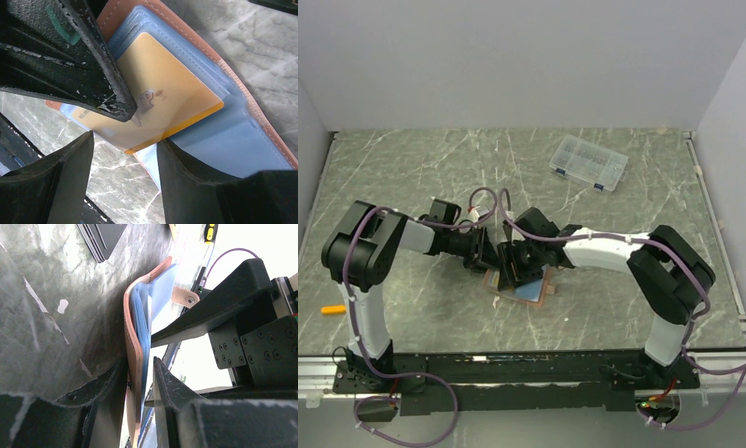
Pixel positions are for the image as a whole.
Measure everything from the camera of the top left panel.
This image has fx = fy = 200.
Distance between end-effector fingertips and the blue pocket @ (228, 140)? Answer in a sentence. -> Measured from the fingertips, the blue pocket @ (228, 140) is 7.0 cm away.
In a straight line, how far is the orange-gold credit card @ (163, 94) from the fingertips? Answer in a sentence. -> The orange-gold credit card @ (163, 94) lies roughly 5.5 cm from the fingertips.
